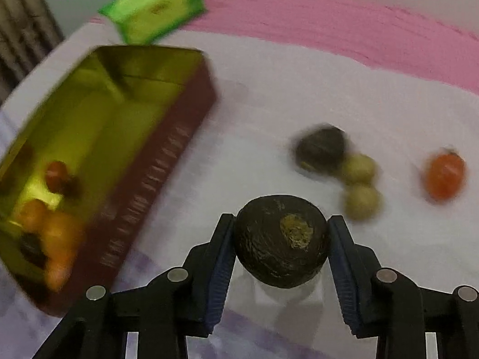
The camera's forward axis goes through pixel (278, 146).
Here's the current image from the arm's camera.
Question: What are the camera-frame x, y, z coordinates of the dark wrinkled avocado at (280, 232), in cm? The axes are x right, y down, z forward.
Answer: [0.0, 3.1, 10.2]

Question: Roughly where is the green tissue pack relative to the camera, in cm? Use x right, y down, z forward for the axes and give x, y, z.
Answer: [-16.4, -18.5, 30.4]

